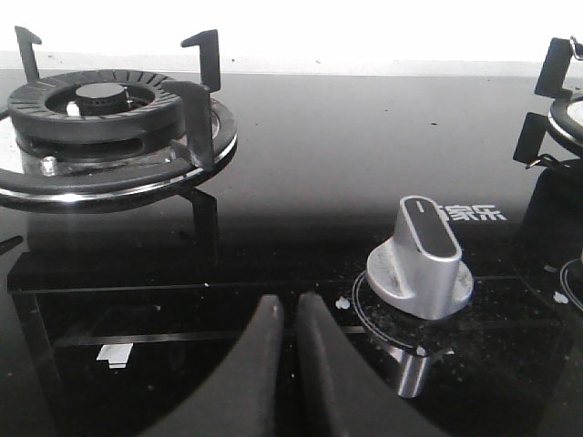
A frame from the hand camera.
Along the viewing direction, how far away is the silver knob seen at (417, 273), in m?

around 0.172 m

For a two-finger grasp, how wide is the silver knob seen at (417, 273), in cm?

around 3.9 cm

